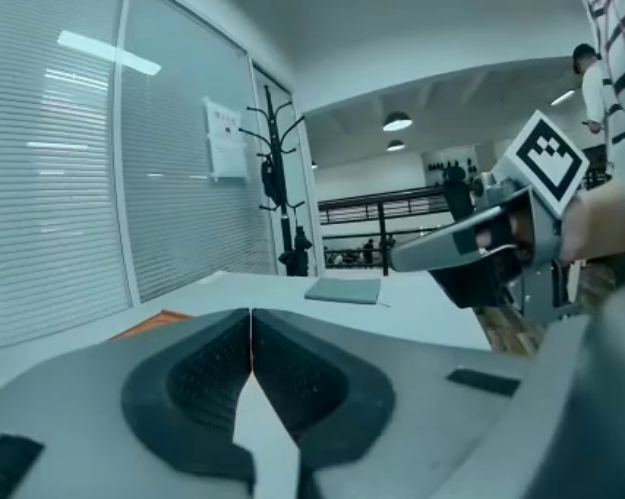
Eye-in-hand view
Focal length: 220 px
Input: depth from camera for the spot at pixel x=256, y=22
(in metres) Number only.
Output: 1.46
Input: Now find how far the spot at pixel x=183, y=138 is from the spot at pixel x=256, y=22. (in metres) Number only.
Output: 1.84
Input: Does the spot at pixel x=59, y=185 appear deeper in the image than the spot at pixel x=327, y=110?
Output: No.
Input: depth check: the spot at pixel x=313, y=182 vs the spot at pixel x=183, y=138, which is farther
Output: spot at pixel x=313, y=182
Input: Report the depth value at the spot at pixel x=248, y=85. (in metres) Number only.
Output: 1.33
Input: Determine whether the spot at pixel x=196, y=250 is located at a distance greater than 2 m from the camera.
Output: No.
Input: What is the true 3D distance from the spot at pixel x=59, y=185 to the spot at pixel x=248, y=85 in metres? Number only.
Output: 1.48
